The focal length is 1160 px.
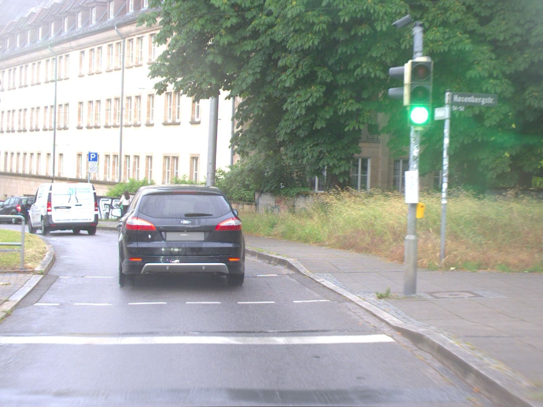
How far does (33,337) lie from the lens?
446 inches

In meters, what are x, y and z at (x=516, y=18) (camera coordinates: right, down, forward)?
(6.43, -4.83, 30.50)

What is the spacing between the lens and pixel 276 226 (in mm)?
34463

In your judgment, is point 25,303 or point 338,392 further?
point 25,303

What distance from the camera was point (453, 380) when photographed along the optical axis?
9004 millimetres

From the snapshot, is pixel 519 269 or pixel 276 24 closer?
pixel 519 269

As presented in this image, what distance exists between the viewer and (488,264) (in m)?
19.1

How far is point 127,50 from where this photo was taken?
3131 inches

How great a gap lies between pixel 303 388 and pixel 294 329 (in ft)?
11.6

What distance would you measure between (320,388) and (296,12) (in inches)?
846

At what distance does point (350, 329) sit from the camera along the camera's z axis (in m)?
12.3

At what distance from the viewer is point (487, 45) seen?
30.8 meters

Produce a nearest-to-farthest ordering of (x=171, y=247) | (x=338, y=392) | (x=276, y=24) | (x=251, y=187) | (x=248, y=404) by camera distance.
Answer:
(x=248, y=404) < (x=338, y=392) < (x=171, y=247) < (x=276, y=24) < (x=251, y=187)

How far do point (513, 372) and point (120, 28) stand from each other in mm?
72611

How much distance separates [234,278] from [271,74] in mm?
19182

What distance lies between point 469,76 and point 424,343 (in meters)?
20.5

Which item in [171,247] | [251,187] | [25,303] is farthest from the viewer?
[251,187]

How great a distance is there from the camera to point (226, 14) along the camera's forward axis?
3433 cm

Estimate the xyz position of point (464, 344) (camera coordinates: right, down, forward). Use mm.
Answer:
(1688, 1224, 10158)

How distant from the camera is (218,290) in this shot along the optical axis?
16.3 meters

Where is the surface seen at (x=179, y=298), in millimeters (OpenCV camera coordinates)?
(-1205, 1238, 15242)

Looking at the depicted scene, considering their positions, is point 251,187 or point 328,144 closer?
point 328,144

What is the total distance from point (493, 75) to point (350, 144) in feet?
17.6
